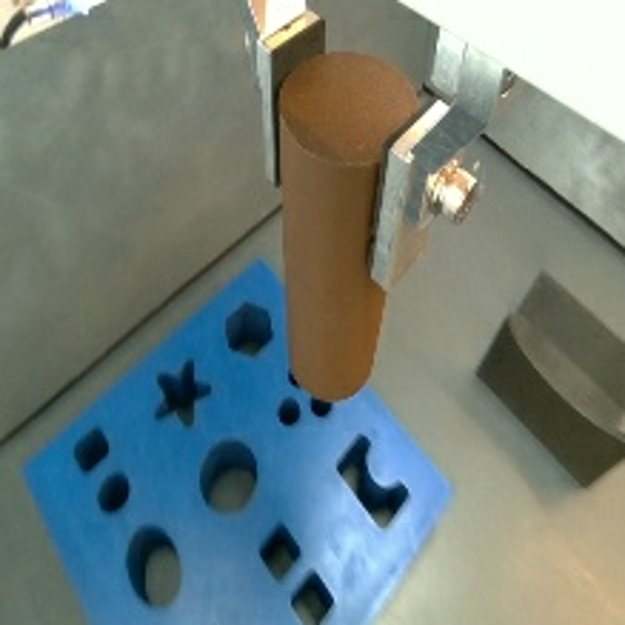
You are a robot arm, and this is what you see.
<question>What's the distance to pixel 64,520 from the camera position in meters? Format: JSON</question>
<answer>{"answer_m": 0.316}</answer>
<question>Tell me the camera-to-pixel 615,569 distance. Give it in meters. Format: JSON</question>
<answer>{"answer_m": 0.371}</answer>
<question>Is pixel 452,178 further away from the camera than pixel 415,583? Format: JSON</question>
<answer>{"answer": false}</answer>
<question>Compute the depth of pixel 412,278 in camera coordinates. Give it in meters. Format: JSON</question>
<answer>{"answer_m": 0.493}</answer>
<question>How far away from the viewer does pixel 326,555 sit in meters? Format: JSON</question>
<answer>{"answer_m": 0.317}</answer>
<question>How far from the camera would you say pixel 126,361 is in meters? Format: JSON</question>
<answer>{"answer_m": 0.431}</answer>
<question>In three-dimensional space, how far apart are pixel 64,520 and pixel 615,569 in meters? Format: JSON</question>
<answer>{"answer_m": 0.433}</answer>
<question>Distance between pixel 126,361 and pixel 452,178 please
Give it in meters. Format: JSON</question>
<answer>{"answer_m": 0.385}</answer>
